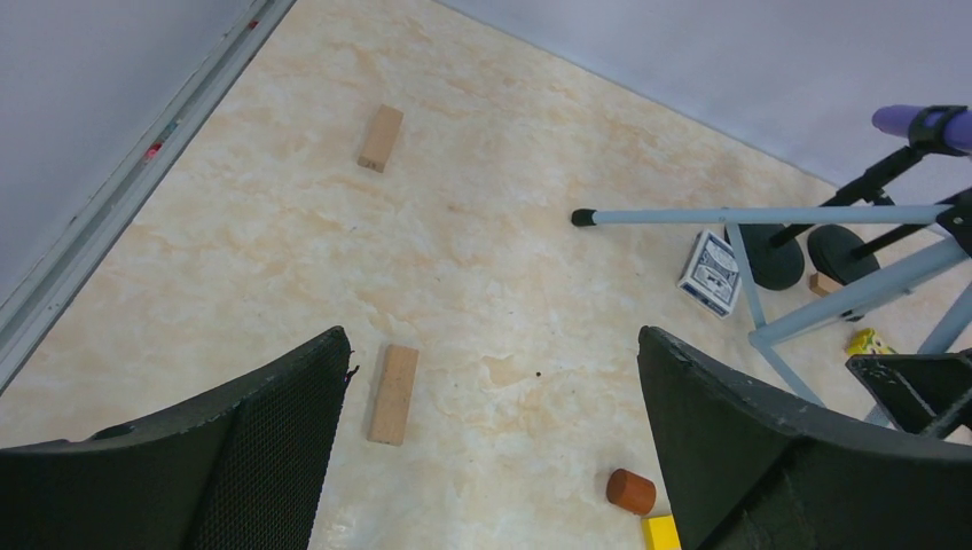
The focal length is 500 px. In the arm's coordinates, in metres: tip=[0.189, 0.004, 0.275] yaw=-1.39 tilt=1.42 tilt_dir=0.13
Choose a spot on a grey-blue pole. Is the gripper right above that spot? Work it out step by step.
Grey-blue pole: at (942, 254)
Going straight down, the gripper lands at: (376, 474)
Error right in the picture ≈ 0.354 m
Error up in the picture ≈ 0.133 m
Picture right, in the arm's axes = (cos(yaw), sin(yaw)) = (cos(-1.39), sin(-1.39)) = (0.180, -0.984)
Picture up, in the arm's axes = (-sin(yaw), cos(yaw)) = (0.984, 0.180)
Move = error right * picture right + error up * picture up = 0.354 * (0.180, -0.984) + 0.133 * (0.984, 0.180) = (0.195, -0.324) m
Target = tip + move = (0.189, 0.004) + (0.195, -0.324) = (0.384, -0.320) m
Distance to move = sqrt(0.195^2 + (-0.324)^2) = 0.378 m
Lined up (within 0.02 m)? 0.378 >= 0.02, so no
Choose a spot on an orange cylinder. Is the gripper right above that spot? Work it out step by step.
Orange cylinder: at (633, 493)
Going straight down, the gripper lands at: (376, 474)
Error right in the picture ≈ 0.201 m
Error up in the picture ≈ -0.007 m
Picture right, in the arm's axes = (cos(yaw), sin(yaw)) = (cos(-1.39), sin(-1.39)) = (0.180, -0.984)
Picture up, in the arm's axes = (-sin(yaw), cos(yaw)) = (0.984, 0.180)
Move = error right * picture right + error up * picture up = 0.201 * (0.180, -0.984) + (-0.007) * (0.984, 0.180) = (0.029, -0.199) m
Target = tip + move = (0.189, 0.004) + (0.029, -0.199) = (0.218, -0.195) m
Distance to move = sqrt(0.029^2 + (-0.199)^2) = 0.201 m
Lined up (within 0.02 m)? 0.201 >= 0.02, so no
